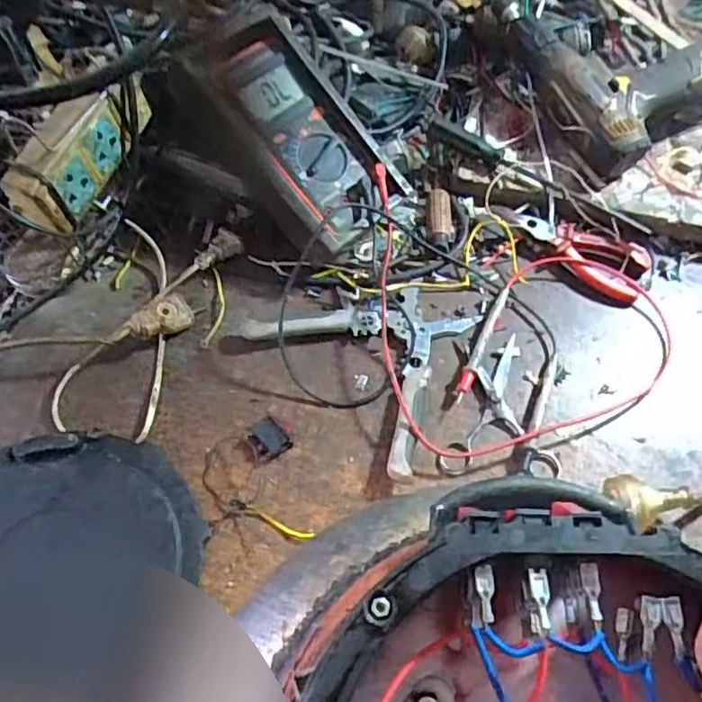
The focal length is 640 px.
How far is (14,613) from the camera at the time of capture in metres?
0.42

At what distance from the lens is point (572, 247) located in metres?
0.57

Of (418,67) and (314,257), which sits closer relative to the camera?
(314,257)

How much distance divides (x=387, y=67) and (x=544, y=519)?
1.952ft

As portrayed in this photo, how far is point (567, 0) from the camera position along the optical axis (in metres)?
0.70

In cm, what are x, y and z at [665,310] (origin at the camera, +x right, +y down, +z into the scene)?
(27.2, -3.5, 55.2)

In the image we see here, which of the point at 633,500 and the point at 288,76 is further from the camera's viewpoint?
the point at 288,76

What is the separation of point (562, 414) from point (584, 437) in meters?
0.02

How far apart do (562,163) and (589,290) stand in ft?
0.40

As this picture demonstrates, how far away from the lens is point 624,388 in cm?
51.0

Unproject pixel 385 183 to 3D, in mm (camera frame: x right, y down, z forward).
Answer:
(30, -146, 555)

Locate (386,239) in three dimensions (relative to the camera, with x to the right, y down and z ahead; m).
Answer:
(0.032, -0.100, 0.572)

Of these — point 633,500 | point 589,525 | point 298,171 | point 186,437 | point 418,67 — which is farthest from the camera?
point 418,67

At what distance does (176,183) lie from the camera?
0.61m

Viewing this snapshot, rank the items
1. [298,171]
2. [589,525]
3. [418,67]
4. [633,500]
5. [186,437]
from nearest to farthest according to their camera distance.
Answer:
[589,525] → [633,500] → [186,437] → [298,171] → [418,67]

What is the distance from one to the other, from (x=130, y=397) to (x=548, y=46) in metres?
0.49

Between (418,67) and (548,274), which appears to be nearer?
(548,274)

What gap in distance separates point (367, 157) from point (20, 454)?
37.0 centimetres

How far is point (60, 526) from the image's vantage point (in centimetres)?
44.2

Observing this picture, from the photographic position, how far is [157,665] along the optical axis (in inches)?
16.17

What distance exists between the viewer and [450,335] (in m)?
0.53

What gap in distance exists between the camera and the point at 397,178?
56.9cm

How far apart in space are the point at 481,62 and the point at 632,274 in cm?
29.2
